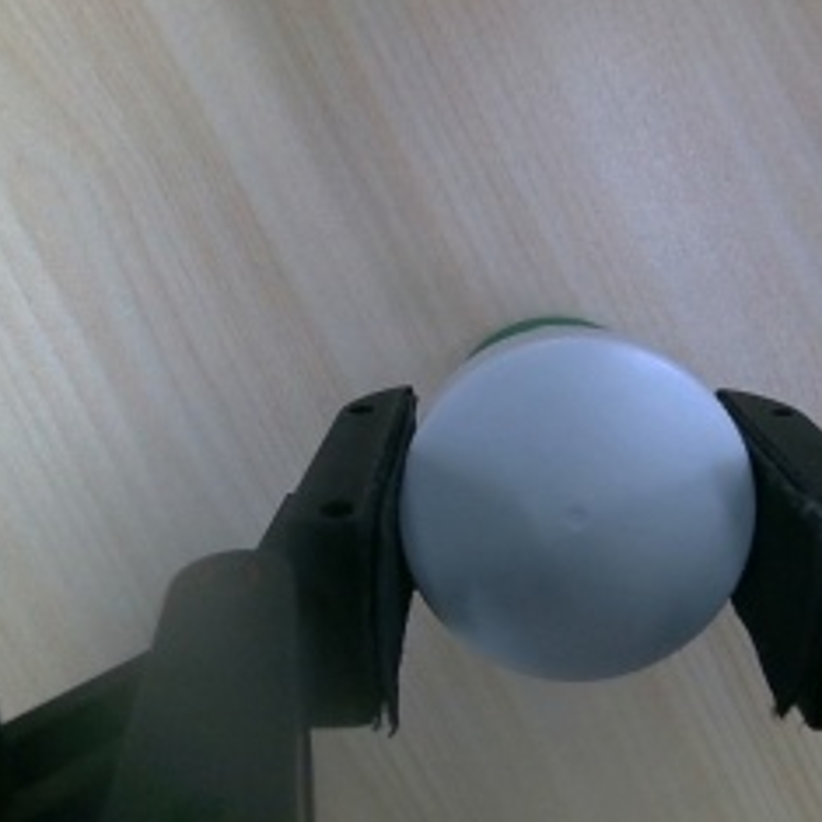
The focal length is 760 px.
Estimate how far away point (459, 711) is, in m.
0.15
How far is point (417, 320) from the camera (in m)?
0.14
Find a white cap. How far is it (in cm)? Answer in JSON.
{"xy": [575, 515], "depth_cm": 8.2}
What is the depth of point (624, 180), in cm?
13.5
